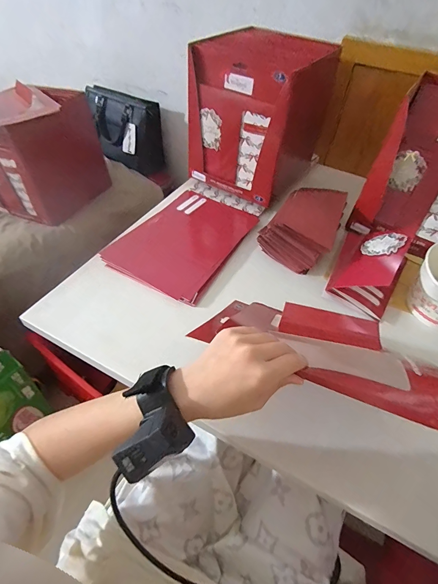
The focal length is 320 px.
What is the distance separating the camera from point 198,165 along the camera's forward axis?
0.705 m

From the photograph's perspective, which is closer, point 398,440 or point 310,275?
point 398,440

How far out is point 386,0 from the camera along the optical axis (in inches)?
24.63

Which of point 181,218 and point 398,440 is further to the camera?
point 181,218

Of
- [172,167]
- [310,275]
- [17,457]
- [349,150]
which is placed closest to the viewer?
[17,457]

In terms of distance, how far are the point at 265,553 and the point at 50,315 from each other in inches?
16.93

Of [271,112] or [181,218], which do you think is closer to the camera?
[271,112]

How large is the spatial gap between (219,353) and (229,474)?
0.887 ft

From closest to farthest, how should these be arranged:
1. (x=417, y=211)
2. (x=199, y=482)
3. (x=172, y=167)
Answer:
(x=199, y=482), (x=417, y=211), (x=172, y=167)

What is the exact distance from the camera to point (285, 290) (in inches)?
21.72

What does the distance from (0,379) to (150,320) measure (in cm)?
35.9

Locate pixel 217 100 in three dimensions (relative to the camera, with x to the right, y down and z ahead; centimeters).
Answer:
(-0.2, -35.2, 59.1)

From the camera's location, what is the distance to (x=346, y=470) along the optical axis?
38.5cm

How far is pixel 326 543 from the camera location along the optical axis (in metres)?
0.378

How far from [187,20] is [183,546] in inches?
44.48

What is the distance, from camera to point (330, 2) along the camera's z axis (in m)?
0.668

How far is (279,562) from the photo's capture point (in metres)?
0.374

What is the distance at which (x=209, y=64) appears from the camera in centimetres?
54.8

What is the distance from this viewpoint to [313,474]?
1.282 ft

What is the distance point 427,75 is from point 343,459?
0.699m

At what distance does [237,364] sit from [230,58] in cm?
52.2

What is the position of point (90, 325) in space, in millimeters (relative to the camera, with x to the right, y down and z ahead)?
(-194, 50, 487)

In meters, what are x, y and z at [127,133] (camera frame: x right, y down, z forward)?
(-0.278, -0.483, 0.979)
